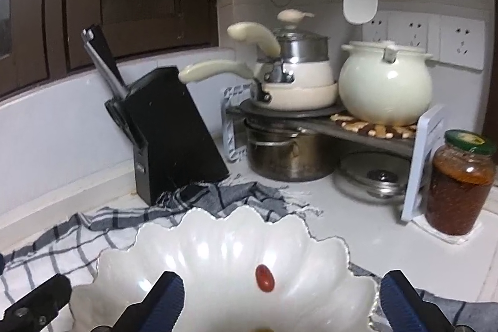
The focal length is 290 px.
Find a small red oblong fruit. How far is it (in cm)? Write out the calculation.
Position in the image: (265, 278)
Edges: (261, 264), (268, 292)
Size in pixels = √((268 − 261)² + (292 − 264)²) = 29 px
Real size ≈ 3.3 cm
Depth = focal length × real size ÷ size in pixels = 290 × 3.3 ÷ 29 = 33.0 cm
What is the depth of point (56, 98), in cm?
37.0
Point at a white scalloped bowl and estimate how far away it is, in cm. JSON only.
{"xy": [324, 261], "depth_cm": 28.8}
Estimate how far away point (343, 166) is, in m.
0.486
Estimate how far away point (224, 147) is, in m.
0.602
